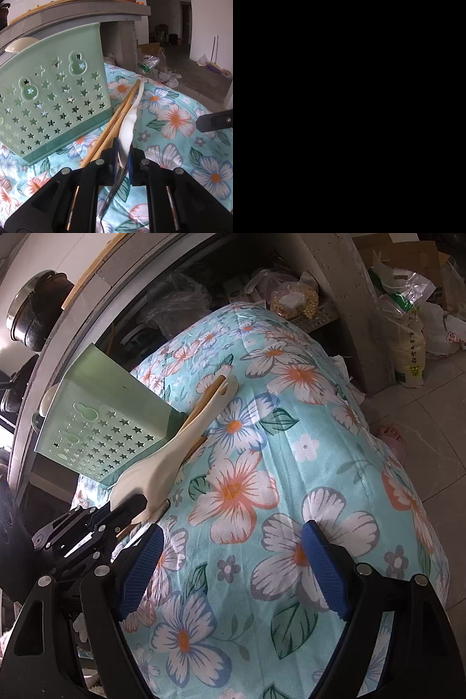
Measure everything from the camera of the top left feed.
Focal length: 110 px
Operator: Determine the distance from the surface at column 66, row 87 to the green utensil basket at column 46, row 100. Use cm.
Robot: 2.7
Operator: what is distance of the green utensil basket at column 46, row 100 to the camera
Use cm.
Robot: 10.3
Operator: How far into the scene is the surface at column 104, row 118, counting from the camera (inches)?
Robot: 6.8
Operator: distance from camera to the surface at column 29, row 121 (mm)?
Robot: 100
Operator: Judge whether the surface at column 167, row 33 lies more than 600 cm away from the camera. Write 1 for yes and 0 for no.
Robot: 0
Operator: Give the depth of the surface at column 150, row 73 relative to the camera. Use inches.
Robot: 30.7
